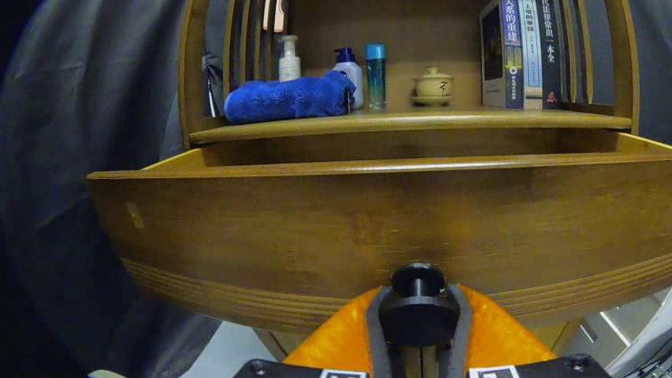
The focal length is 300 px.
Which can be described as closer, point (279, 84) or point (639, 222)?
point (639, 222)

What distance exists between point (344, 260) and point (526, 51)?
46.1 centimetres

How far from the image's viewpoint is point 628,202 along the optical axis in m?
0.108

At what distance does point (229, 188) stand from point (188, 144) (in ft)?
0.753

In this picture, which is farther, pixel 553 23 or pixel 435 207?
pixel 553 23

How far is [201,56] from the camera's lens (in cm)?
32.7

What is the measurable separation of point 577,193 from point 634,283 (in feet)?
0.386

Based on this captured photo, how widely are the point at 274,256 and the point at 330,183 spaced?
2.52 inches

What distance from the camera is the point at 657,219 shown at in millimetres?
103

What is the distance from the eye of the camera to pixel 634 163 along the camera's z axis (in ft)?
0.326

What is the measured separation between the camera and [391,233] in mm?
146

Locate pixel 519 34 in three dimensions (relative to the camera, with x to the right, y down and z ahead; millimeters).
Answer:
(279, -293, 350)

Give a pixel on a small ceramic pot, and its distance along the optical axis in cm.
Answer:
(433,86), 49.6 cm

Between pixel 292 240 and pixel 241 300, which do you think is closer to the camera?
pixel 292 240

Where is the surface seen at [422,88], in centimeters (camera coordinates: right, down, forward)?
(15.5, -21.9, 51.1)

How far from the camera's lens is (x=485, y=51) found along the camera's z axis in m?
0.482

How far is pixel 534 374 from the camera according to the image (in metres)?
0.053

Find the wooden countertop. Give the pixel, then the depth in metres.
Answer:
(411,122), 0.270 metres

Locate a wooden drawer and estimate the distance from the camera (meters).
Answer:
[411, 235], 0.144 meters

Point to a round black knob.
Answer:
(419,309)

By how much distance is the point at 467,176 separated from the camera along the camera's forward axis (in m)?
0.127

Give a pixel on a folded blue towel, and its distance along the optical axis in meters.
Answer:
[289,98], 0.362 meters
